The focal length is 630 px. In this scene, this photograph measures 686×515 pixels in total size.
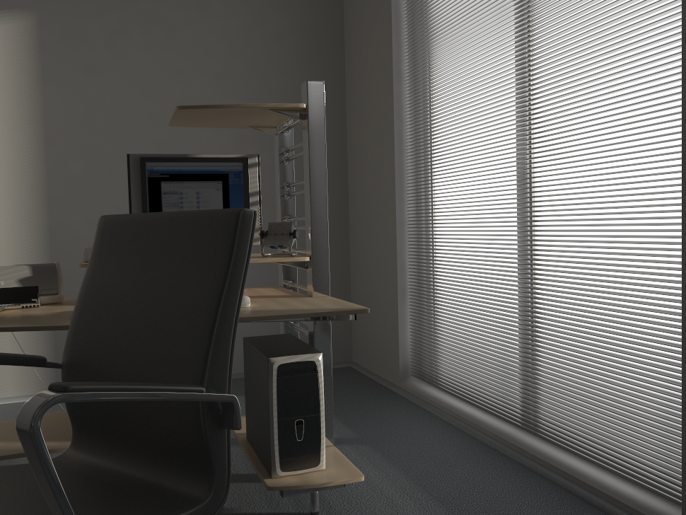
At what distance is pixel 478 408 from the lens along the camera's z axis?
10.5 feet

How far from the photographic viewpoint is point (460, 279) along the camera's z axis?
3.41m

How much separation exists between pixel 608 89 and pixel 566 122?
0.18 metres

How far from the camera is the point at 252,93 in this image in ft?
13.8

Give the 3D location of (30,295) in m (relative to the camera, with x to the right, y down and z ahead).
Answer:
(-1.20, 0.15, 2.42)

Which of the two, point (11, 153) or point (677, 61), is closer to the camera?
point (677, 61)

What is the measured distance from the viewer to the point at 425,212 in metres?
3.51

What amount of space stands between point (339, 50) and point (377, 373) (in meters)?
2.24

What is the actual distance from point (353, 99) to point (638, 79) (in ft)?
7.98

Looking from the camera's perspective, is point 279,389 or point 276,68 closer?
point 279,389

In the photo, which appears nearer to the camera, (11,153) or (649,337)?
(649,337)

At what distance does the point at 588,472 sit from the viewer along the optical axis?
2.37 metres

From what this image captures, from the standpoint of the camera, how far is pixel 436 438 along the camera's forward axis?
9.61 feet

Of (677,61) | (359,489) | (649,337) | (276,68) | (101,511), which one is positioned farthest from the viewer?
(276,68)

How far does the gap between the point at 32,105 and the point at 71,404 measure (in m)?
2.91

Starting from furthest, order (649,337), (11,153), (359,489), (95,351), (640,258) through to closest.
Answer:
(11,153), (359,489), (640,258), (649,337), (95,351)

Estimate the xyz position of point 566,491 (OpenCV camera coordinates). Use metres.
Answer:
(0.83, 0.87, 2.33)

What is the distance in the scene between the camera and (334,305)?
217cm

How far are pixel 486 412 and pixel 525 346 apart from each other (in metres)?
0.60

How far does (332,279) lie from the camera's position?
4.45 metres

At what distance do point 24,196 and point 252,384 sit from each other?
2.22 metres

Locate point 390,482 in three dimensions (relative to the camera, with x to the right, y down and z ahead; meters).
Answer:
(0.19, 0.88, 2.45)

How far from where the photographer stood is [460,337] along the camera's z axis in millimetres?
3190
